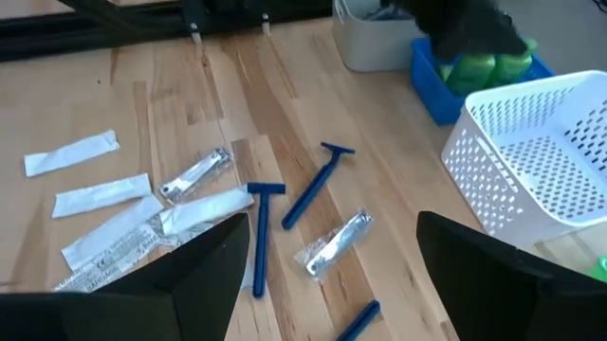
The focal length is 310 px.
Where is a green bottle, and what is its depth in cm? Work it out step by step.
Location: (472, 69)
Edges: (454, 65), (487, 81)
Apparent size = √((487 - 454)² + (81 - 65)²) = 37 px
Real size ≈ 4.2 cm
Distance from the camera = focal length · real size / apparent size = 310 · 4.2 / 37 = 35.2 cm
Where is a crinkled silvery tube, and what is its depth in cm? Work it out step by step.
Location: (215, 162)
Edges: (165, 197), (229, 152)
Apparent size = √((229 - 165)² + (197 - 152)²) = 78 px
Real size ≈ 8.1 cm
Distance from the camera = focal length · real size / apparent size = 310 · 8.1 / 78 = 32.2 cm
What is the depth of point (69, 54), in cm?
43.0
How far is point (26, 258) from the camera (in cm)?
27.5
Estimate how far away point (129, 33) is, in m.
0.44
